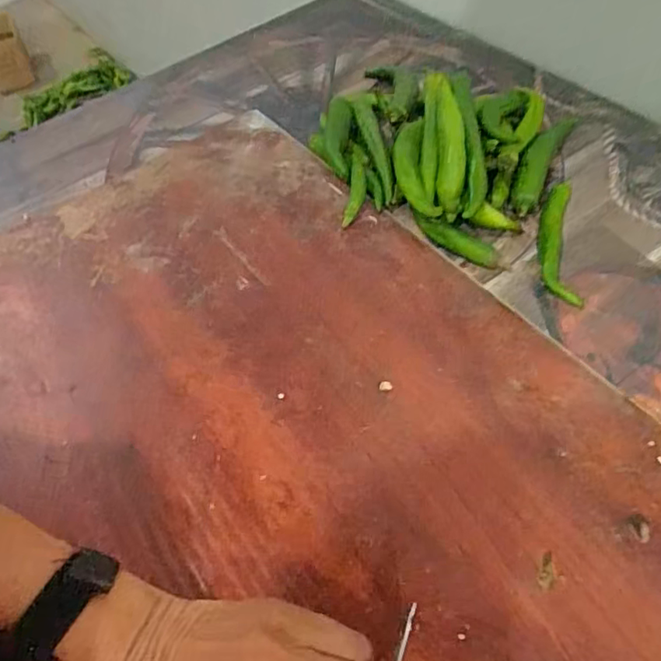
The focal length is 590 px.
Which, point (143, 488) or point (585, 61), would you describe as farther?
point (585, 61)

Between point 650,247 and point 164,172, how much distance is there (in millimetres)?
471

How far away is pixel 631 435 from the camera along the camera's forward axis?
1.246 ft

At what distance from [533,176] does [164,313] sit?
354mm

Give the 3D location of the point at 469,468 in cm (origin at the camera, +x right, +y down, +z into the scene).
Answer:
(9.0, 9.0, 38.0)

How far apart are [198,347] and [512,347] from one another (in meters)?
0.241

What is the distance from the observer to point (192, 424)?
1.375 ft

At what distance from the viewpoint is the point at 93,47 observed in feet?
7.322

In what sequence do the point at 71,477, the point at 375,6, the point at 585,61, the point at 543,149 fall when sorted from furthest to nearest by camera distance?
the point at 585,61, the point at 375,6, the point at 543,149, the point at 71,477

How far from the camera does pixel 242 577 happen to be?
1.144ft

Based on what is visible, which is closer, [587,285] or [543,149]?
[587,285]

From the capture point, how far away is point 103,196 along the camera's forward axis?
1.950 ft

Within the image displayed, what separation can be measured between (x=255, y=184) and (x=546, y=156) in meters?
0.288

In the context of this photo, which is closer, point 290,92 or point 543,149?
point 543,149

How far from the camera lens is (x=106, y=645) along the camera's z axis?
0.262 metres

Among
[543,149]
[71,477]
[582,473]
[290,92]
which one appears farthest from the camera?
[290,92]

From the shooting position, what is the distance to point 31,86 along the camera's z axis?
6.857 feet

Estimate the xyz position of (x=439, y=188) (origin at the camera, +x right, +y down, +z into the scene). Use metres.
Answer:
(0.096, -0.124, 0.512)

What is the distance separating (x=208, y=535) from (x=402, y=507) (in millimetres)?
123

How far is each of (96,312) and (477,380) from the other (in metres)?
0.316

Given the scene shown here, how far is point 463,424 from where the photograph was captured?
400mm

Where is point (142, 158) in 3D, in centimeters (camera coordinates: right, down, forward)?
(-20.6, -18.9, 64.3)

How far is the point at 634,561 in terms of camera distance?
0.334m
